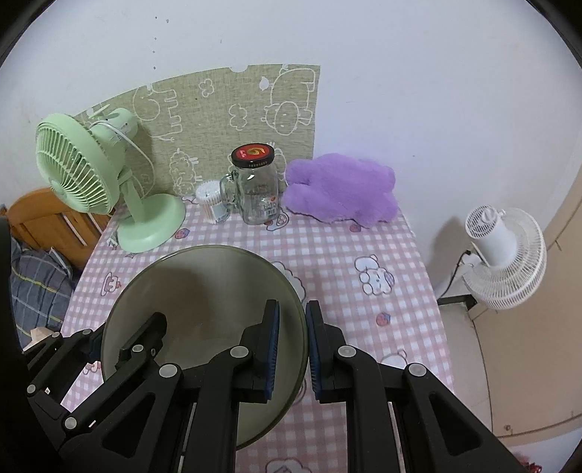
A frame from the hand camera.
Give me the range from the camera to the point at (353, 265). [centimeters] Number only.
38.0

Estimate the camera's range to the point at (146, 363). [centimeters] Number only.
8.6

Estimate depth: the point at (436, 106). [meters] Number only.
0.348

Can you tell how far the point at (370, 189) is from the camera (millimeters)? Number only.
403

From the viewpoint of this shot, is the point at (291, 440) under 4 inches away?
no

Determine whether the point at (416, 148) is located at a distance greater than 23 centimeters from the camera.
yes

